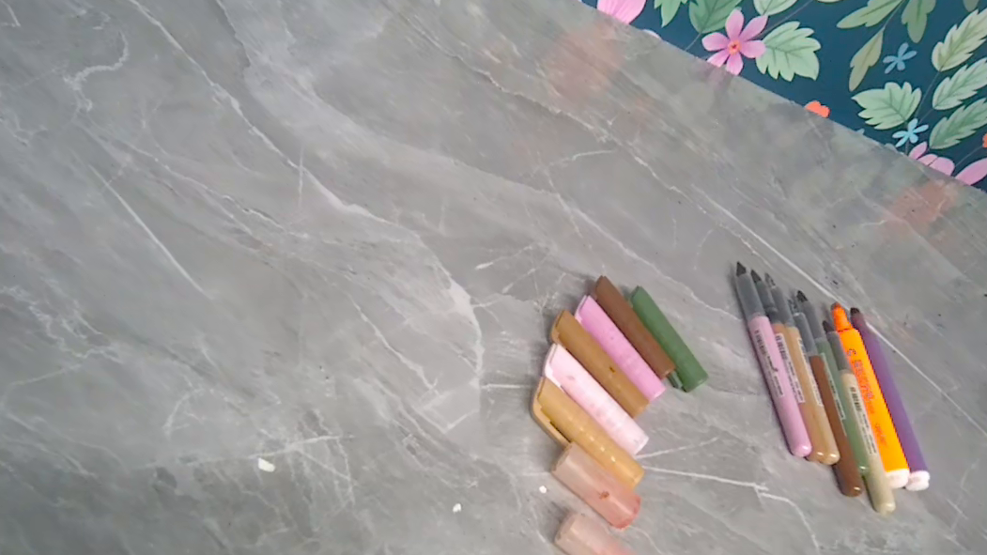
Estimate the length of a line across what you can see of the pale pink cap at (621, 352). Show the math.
Physical span ≈ 5.6 cm
Opposite edges: (580, 303), (658, 397)
Span in the image = √((658 − 580)² + (397 − 303)²) = 122 px
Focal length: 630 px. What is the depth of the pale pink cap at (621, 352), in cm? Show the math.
Distance from the camera = focal length × physical span / span in the image = 630 × 5.6 / 122 = 28.9 cm
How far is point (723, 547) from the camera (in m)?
0.286
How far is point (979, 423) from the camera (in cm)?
44.8
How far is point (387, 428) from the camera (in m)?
0.242
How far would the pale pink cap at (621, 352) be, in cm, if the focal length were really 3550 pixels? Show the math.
Distance from the camera = focal length × physical span / span in the image = 3550 × 5.6 / 122 = 163.0 cm
